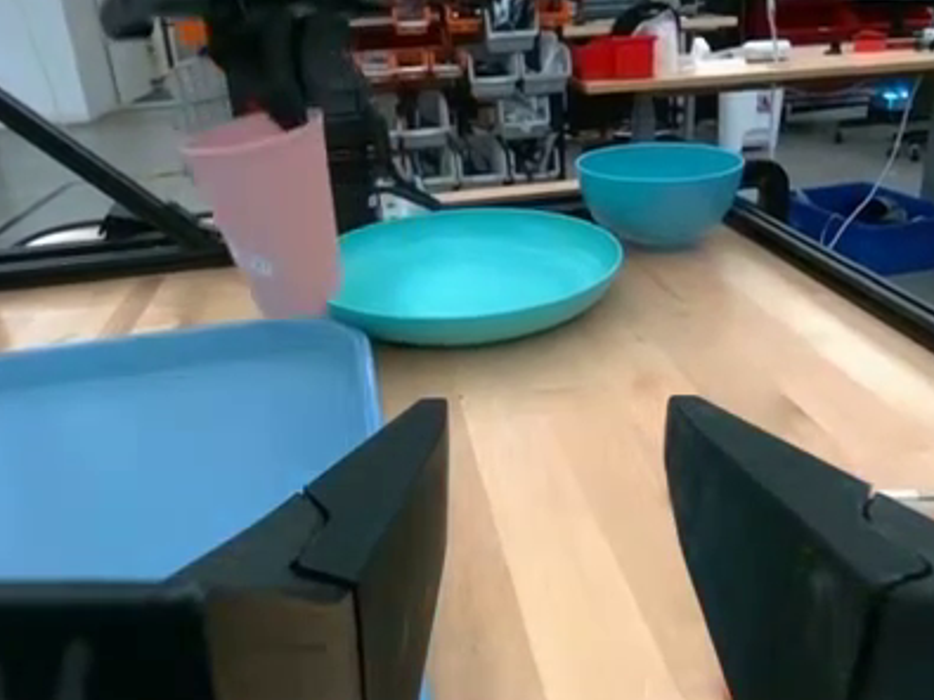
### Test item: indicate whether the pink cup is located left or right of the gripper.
left

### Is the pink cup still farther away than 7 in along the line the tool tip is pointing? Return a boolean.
true

